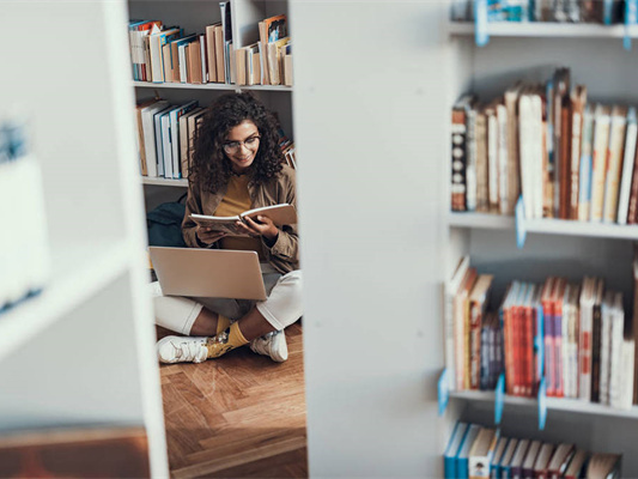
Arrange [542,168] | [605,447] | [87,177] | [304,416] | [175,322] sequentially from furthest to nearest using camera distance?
[175,322] > [304,416] > [605,447] > [542,168] > [87,177]

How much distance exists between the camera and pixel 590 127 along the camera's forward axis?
70.1 inches

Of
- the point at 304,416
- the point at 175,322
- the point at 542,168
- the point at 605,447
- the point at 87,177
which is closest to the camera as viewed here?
the point at 87,177

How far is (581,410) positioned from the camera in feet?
6.44

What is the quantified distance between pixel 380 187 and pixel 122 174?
989 millimetres

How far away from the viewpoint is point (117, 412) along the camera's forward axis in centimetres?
112

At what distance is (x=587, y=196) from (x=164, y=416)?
5.49 ft

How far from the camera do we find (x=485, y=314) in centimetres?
208

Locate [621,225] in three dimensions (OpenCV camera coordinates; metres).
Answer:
(0.64, -0.03, 1.81)

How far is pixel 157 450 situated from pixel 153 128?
2.83 m

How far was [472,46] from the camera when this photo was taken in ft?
6.70

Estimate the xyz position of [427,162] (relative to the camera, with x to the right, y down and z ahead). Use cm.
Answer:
(24, -17, 187)

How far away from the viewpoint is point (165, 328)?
11.7 ft

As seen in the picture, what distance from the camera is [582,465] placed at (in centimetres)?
214

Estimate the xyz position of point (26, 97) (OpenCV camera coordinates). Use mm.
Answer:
(-348, -169, 1025)

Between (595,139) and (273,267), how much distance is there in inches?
73.1

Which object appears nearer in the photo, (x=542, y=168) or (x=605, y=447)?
(x=542, y=168)

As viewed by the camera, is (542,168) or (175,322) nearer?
(542,168)

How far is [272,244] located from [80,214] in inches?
91.4

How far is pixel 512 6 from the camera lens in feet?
5.69

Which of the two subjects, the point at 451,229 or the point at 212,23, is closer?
the point at 451,229

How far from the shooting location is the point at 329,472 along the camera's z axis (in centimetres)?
226

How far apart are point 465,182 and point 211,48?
2048 mm
